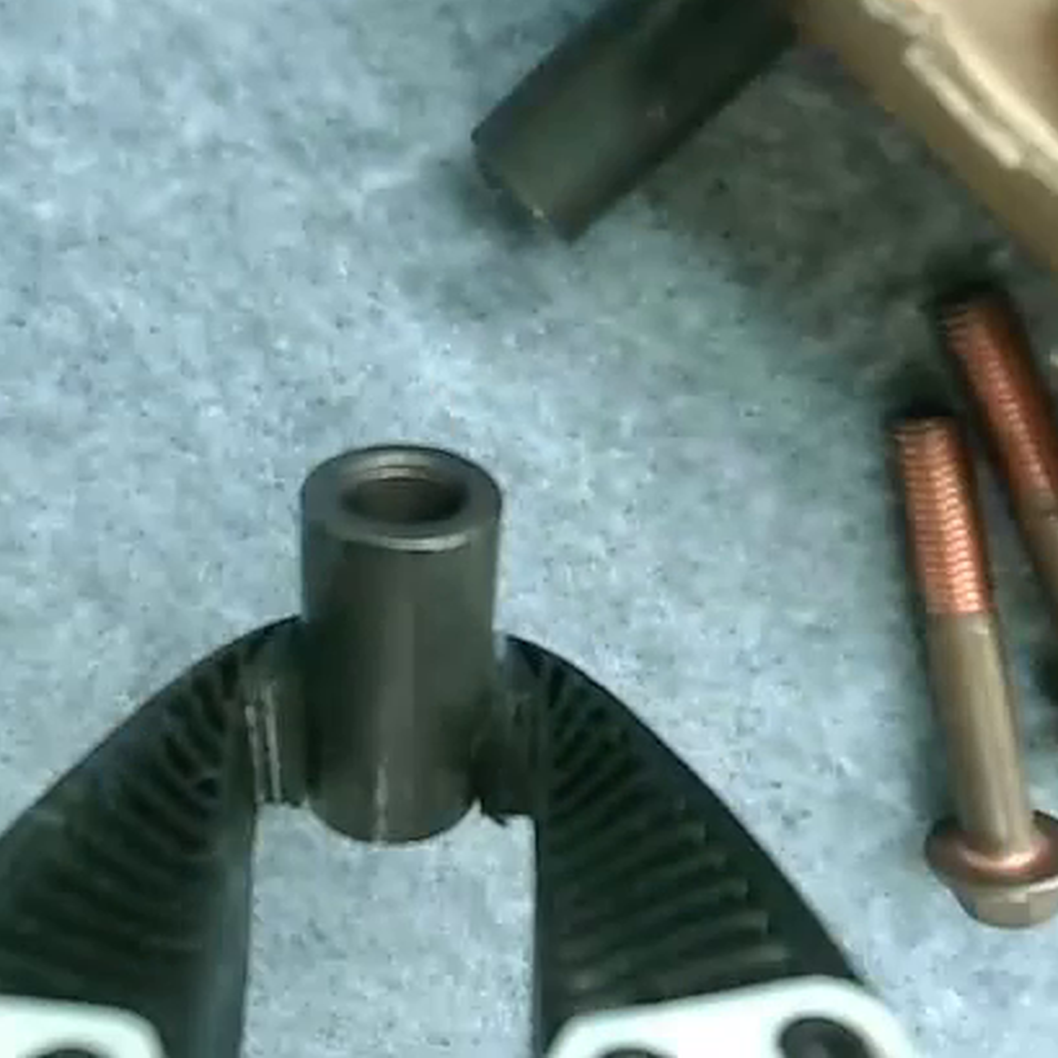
(1) What's the overall length of the held sleeve @ column 399, row 622 (cm)? No need to be exact. Return JSON.
Solution: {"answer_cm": 4}
(2) Does the held sleeve @ column 399, row 622 measure wider than 1.3 centimetres across? Return JSON.
Solution: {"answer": true}
